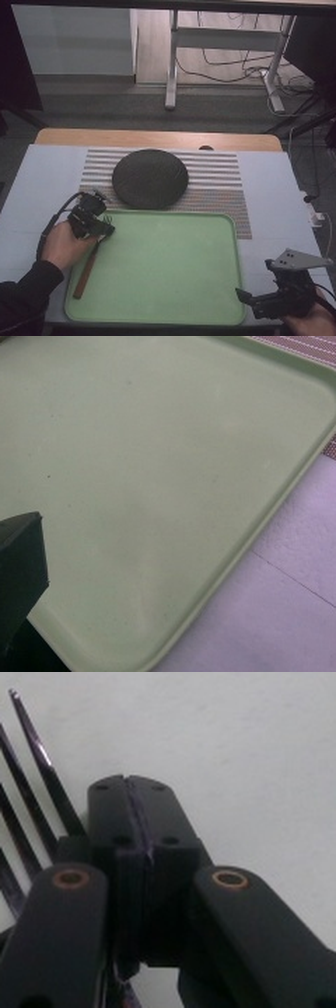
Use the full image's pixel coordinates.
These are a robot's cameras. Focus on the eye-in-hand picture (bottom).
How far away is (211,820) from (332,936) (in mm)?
47

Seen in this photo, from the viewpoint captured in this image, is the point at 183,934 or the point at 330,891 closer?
the point at 183,934

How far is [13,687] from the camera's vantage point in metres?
0.10

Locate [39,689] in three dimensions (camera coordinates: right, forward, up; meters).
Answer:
(-0.031, 0.103, 0.036)

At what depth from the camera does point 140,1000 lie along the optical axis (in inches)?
3.97

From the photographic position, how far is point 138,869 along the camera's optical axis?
82 millimetres

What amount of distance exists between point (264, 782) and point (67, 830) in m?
0.06

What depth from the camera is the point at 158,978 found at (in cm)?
10.7

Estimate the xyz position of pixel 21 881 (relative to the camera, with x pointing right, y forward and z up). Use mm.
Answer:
(-34, 99, -10)

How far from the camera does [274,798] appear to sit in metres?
0.12

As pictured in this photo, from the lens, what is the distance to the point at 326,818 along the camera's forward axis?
13.0cm

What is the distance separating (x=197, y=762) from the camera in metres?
0.12

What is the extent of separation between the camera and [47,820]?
102 mm

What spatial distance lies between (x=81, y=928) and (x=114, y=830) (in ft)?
0.08

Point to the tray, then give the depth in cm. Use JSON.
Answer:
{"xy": [322, 735], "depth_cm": 13.1}

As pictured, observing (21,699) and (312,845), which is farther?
(312,845)

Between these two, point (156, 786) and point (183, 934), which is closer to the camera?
point (183, 934)
